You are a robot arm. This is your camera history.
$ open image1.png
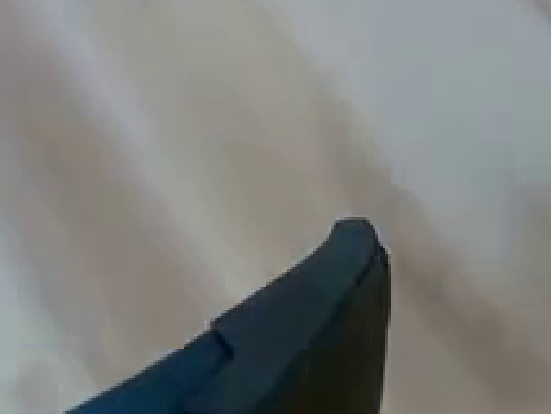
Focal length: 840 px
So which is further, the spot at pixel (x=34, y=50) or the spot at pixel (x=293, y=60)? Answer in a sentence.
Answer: The spot at pixel (x=34, y=50) is the farther one.
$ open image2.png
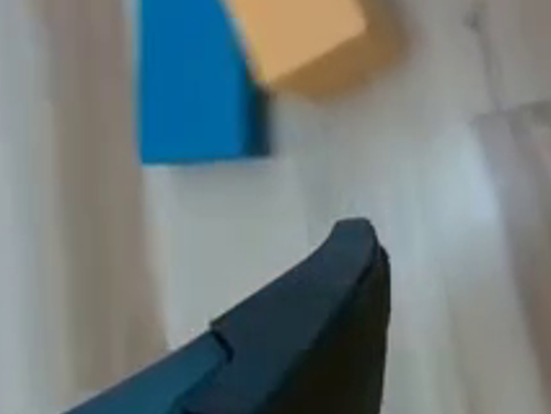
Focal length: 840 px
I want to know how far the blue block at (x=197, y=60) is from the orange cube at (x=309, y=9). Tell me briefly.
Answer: Estimated: 1.6 inches.
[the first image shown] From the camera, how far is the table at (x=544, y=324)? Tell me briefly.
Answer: About 6.2 inches.
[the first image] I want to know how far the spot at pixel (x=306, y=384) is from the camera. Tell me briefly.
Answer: Close to 2.9 inches.
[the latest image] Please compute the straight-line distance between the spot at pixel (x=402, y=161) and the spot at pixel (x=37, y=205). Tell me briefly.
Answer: Approximately 4.1 inches.
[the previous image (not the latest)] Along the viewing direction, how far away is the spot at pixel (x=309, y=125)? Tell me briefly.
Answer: Looks like 7.1 inches.
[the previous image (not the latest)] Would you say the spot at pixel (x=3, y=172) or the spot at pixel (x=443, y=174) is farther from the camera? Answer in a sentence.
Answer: The spot at pixel (x=3, y=172) is the more distant one.
